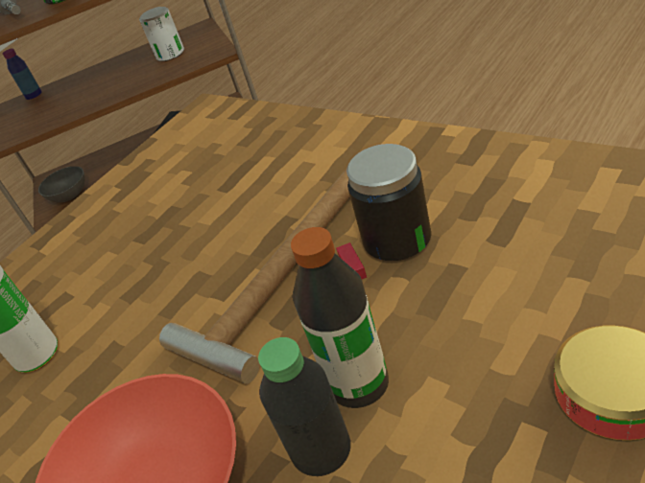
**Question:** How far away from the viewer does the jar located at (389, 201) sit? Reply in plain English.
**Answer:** It's roughly 0.619 metres from the lens.

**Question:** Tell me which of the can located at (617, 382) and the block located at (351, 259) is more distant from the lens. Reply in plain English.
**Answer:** Probably the block.

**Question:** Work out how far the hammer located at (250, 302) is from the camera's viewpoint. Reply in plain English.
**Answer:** Close to 0.651 metres.

